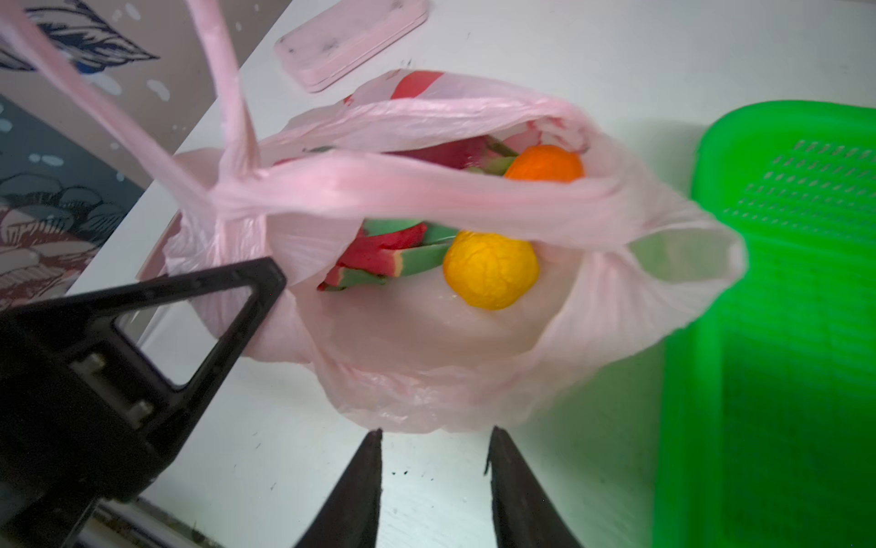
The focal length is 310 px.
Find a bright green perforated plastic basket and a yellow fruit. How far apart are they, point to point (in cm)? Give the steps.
Bright green perforated plastic basket: at (768, 471), depth ≈ 20.8 cm
Yellow fruit: at (491, 263), depth ≈ 22.2 cm
Offset in the image plane ≈ 22.8 cm
Depth offset = 22.2 − 20.8 = 1.4 cm
Total distance = √(offset in the image plane² + depth offset²) = √(22.8² + 1.4²) = 22.8 cm
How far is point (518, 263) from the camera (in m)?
0.223
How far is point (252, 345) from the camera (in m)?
0.145
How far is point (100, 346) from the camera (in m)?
0.105
